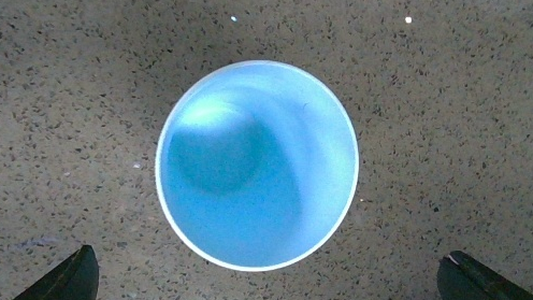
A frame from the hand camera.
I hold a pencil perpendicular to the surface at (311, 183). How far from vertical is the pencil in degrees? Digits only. 84
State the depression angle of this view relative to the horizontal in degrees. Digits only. 73
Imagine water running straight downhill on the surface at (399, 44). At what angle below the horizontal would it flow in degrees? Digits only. 0
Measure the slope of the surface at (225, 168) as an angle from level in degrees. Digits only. 2
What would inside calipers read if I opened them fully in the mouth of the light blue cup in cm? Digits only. 7
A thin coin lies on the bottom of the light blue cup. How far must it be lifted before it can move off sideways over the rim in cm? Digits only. 9
